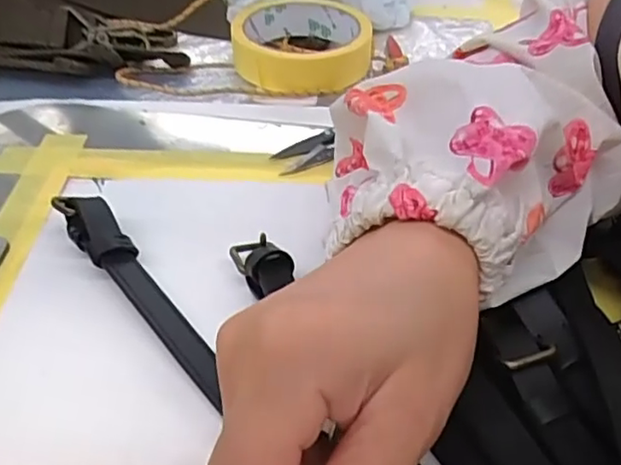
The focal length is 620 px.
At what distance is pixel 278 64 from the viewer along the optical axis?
385 mm

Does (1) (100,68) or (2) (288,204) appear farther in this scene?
(1) (100,68)

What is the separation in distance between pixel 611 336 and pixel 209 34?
0.364m

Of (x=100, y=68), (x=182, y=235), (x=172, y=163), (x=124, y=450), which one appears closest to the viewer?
(x=124, y=450)

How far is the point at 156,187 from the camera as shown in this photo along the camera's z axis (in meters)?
0.327

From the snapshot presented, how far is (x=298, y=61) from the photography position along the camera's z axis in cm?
38.4

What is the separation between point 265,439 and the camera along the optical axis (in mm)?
139

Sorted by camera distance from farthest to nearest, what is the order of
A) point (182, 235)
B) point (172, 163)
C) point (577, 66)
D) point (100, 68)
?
point (100, 68)
point (172, 163)
point (182, 235)
point (577, 66)

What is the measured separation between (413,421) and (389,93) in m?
0.134

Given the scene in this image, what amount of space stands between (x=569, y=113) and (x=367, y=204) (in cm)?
10.7

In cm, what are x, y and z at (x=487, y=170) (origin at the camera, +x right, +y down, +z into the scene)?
(5.5, -1.9, 19.2)

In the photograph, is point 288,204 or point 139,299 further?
point 288,204

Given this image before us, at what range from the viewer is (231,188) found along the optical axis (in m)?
0.328

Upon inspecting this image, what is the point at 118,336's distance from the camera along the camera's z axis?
0.250 meters

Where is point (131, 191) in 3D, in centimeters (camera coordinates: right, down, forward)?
(-9.3, -2.1, 32.4)

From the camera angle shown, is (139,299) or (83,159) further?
(83,159)

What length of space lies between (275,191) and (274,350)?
192mm

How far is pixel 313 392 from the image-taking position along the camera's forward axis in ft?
0.470

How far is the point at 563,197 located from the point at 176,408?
17.2 cm

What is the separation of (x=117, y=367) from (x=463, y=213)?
14.5 centimetres

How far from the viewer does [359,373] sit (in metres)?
0.149

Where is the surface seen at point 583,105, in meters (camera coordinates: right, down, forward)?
(0.110, -0.051, 0.247)

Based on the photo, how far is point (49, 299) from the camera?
0.271 meters
